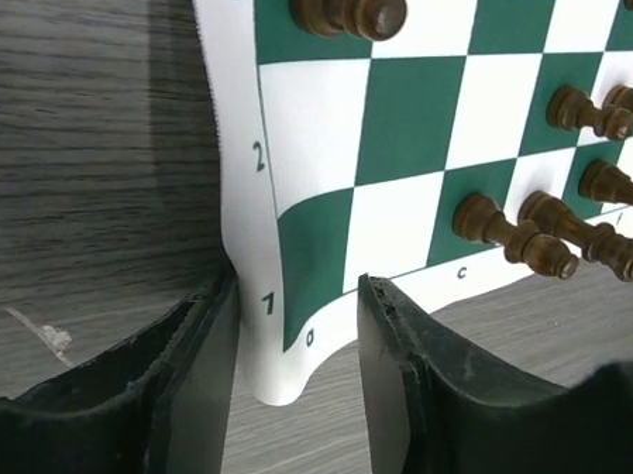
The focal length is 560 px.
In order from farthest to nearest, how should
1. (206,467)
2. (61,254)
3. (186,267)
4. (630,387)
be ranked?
(186,267) > (61,254) > (206,467) > (630,387)

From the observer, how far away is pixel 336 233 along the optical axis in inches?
6.41

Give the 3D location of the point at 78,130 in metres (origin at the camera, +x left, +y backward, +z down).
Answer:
(0.049, -0.113, -0.022)

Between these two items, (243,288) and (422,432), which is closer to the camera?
(422,432)

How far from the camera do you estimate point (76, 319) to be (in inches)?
5.19

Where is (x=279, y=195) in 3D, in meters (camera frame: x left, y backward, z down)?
(0.010, -0.144, -0.011)

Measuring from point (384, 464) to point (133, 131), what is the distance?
0.085 m

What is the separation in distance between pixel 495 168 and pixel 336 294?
74 mm

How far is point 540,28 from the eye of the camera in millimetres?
176

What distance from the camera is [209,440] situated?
0.104m

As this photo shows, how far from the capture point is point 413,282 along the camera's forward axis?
0.196 m

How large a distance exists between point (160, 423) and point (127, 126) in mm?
73

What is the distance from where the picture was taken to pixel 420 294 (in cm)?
20.1

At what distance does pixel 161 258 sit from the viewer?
0.451 ft

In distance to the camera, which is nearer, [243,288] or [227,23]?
[227,23]

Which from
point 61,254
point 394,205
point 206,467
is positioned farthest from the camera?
point 394,205

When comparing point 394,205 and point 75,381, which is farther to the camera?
point 394,205

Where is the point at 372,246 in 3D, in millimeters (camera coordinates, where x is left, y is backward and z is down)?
(-18, -175, 3)

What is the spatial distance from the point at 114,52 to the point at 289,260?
2.77 inches

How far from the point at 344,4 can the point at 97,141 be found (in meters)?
0.059

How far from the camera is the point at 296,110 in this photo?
0.449 feet

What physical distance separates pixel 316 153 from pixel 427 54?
0.043 m

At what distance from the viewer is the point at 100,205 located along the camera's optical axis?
123 mm
